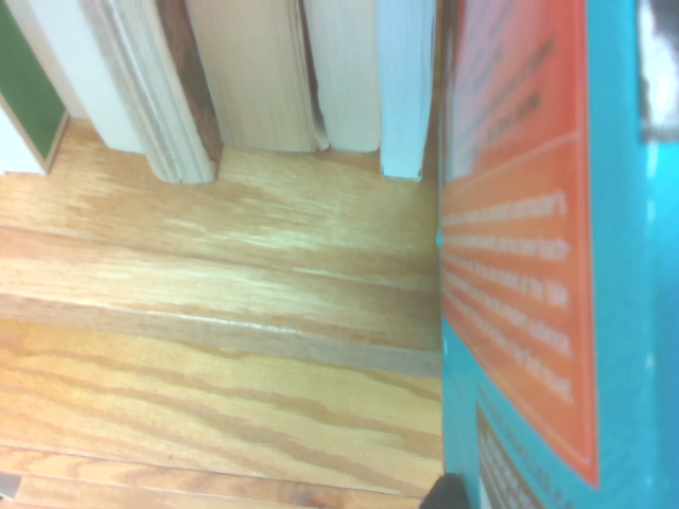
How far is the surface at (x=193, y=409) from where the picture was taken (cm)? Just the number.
46.9

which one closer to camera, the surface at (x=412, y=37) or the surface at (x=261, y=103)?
surface at (x=412, y=37)

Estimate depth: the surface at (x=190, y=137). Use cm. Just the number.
17.5

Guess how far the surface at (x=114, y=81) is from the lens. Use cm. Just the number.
16.2

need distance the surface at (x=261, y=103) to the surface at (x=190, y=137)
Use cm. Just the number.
2.2

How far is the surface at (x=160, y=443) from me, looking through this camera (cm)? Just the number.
45.5

